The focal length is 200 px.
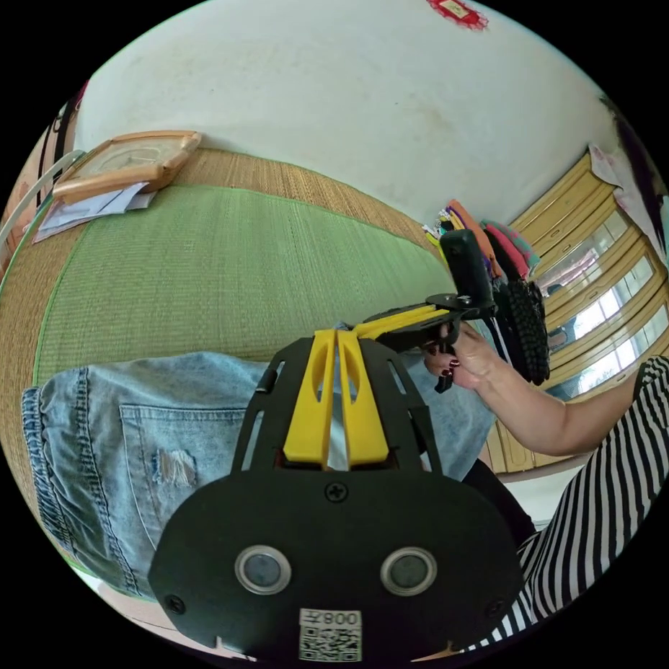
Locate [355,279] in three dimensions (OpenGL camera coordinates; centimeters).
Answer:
(4.6, 12.4, -44.5)

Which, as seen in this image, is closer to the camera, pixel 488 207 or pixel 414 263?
pixel 414 263

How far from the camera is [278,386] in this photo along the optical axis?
0.277ft

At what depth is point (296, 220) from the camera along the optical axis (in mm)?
444

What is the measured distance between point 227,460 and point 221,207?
46.1 cm

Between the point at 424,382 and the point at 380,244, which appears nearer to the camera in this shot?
the point at 424,382

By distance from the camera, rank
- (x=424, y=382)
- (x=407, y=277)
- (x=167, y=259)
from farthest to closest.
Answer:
(x=407, y=277) > (x=424, y=382) > (x=167, y=259)

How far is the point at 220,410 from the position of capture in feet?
0.590

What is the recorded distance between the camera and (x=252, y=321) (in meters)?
0.286

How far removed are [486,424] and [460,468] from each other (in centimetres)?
18.2

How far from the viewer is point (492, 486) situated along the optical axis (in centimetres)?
28.6

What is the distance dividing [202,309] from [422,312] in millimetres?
282

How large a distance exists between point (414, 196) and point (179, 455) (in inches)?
47.10

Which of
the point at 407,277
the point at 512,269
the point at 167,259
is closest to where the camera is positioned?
the point at 167,259

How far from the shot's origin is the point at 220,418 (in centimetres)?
17.6

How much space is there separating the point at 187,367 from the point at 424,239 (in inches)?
41.06

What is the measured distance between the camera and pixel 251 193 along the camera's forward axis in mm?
413

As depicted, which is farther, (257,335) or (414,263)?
(414,263)

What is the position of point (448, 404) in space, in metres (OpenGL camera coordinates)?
(0.237, -0.144, -0.367)

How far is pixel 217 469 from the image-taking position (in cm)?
15.3

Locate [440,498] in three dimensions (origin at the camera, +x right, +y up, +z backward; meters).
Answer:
(0.030, -0.047, -0.041)

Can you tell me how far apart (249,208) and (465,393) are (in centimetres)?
66.4

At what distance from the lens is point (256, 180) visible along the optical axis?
1.476 ft
